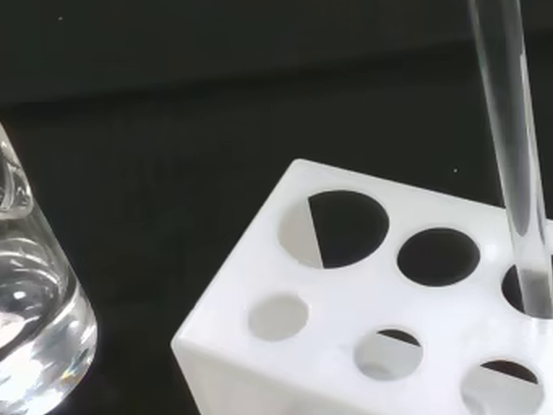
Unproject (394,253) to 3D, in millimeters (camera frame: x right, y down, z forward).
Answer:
(31, 12, 261)

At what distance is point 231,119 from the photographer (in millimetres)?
445

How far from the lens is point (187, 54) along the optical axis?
0.485m

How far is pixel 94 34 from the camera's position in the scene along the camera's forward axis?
50.9cm

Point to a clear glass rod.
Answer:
(513, 130)

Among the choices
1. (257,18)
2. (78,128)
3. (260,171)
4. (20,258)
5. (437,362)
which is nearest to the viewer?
(437,362)

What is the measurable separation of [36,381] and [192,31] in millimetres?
215

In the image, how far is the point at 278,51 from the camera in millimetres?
474

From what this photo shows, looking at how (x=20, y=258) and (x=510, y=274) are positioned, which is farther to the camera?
(x=20, y=258)

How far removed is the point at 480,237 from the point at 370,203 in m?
0.037

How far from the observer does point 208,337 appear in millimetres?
253

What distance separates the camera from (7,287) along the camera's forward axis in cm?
33.2

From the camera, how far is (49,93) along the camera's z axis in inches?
18.93

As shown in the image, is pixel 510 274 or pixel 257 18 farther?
pixel 257 18

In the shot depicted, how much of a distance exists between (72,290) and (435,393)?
16.4 centimetres

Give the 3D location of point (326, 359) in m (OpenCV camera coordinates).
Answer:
(0.012, 0.037, 0.243)

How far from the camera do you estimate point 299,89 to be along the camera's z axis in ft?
1.481

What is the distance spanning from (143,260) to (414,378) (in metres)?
0.183
